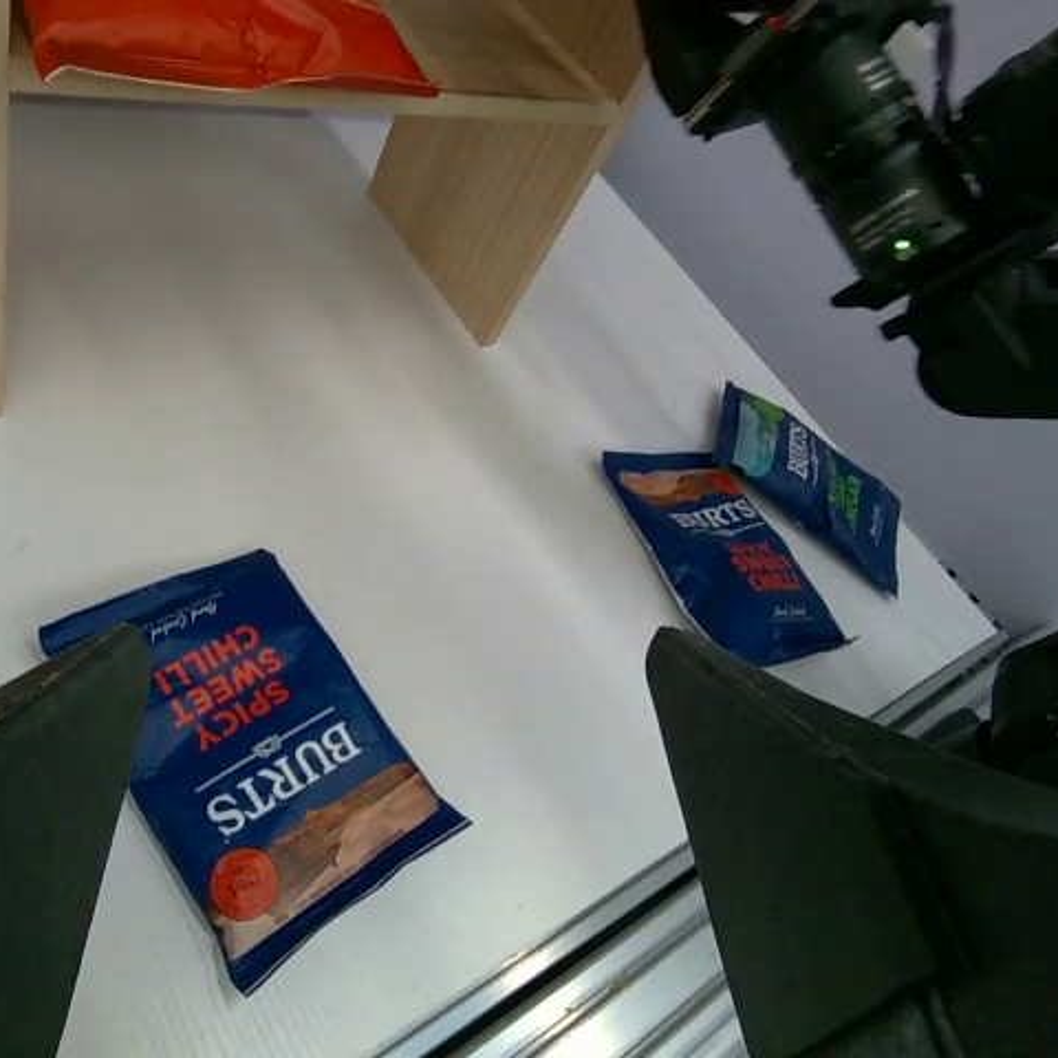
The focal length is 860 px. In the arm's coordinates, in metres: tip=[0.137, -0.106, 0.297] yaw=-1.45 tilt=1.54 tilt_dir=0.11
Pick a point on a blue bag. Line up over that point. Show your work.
Blue bag: at (283, 799)
Spot straight below the gripper: (164, 979)
Offset right in the picture ≈ 0.037 m
Offset up in the picture ≈ 0.076 m
Picture right, in the arm's axes = (cos(yaw), sin(yaw)) = (cos(-1.45), sin(-1.45)) = (0.121, -0.993)
Picture up, in the arm's axes = (-sin(yaw), cos(yaw)) = (0.993, 0.121)
Move = offset right × picture right + offset up × picture up = 0.037 × (0.121, -0.993) + 0.076 × (0.993, 0.121) = (0.080, -0.028) m
Target = tip + move = (0.137, -0.106) + (0.080, -0.028) = (0.217, -0.134) m
Length of the move = √(0.080² + (-0.028)²) = 0.085 m
Already lined up (within 0.02 m)? 0.085 ≥ 0.02, so no
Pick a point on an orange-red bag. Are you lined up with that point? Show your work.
Orange-red bag: at (243, 45)
Spot straight below the gripper: (164, 979)
Offset right in the picture ≈ -0.061 m, after correcting for the viewing angle (in raw pixels, the point is right of the landing spot)
Offset up in the picture ≈ 0.314 m
Picture right, in the arm's axes = (cos(yaw), sin(yaw)) = (cos(-1.45), sin(-1.45)) = (0.121, -0.993)
Picture up, in the arm's axes = (-sin(yaw), cos(yaw)) = (0.993, 0.121)
Move = offset right × picture right + offset up × picture up = -0.061 × (0.121, -0.993) + 0.314 × (0.993, 0.121) = (0.304, 0.099) m
Target = tip + move = (0.137, -0.106) + (0.304, 0.099) = (0.441, -0.007) m
Length of the move = √(0.304² + 0.099²) = 0.320 m
Lined up (within 0.02 m)? 0.320 ≥ 0.02, so no
